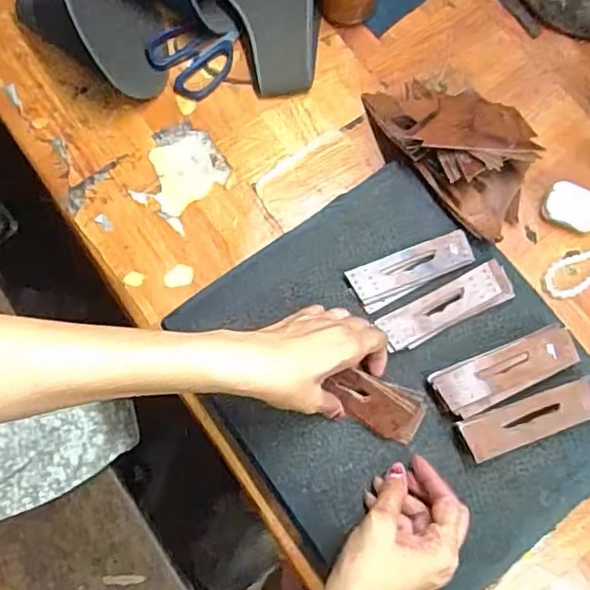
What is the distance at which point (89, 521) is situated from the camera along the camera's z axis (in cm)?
76.4

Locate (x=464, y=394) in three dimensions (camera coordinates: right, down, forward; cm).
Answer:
(14.0, 8.3, 49.8)

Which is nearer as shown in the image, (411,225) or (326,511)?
(326,511)

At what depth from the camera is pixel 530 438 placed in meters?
0.50

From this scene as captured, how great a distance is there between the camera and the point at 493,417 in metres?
0.50

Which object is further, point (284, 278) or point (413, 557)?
point (284, 278)

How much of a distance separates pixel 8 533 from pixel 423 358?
58.4 cm

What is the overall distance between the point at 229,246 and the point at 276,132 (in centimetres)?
13.1

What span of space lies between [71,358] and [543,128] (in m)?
0.51

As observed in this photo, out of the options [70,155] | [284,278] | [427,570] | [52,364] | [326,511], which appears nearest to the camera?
[52,364]

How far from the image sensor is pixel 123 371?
38.0 cm

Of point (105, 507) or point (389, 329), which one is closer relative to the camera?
point (389, 329)

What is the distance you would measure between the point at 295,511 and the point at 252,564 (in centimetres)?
32.7

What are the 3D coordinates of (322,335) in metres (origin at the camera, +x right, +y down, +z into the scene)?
(0.021, 0.030, 0.451)

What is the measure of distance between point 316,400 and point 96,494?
457mm

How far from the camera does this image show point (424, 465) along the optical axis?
0.48 m

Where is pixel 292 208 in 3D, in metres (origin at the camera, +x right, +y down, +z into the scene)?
(-0.003, -0.086, 0.590)

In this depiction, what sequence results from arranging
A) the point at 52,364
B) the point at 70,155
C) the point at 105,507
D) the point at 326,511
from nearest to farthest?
1. the point at 52,364
2. the point at 326,511
3. the point at 70,155
4. the point at 105,507

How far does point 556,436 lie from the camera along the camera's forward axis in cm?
50.9

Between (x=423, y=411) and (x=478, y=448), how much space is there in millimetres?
52

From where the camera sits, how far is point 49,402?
0.37 m

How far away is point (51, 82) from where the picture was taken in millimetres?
637

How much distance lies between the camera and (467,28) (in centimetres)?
65.0
